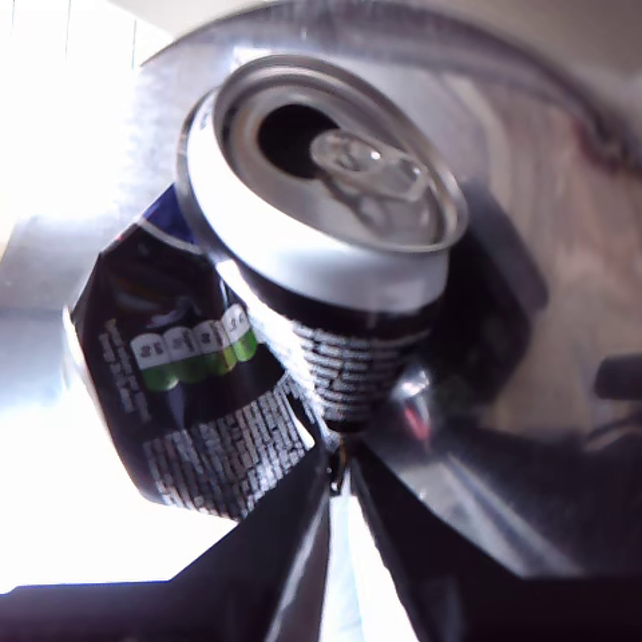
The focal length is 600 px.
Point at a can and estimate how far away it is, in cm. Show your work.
Position in the image: (325, 207)
Endpoints: (223, 83), (422, 339)
Size in pixels = sqrt((422 - 223)^2 + (339 - 83)^2) = 324 px
Physical size ≈ 6.0 cm
Distance = focal length * physical size / size in pixels = 600 * 6.0 / 324 = 11.1 cm
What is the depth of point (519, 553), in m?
0.144
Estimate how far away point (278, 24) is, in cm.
18.8
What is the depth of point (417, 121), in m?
0.162
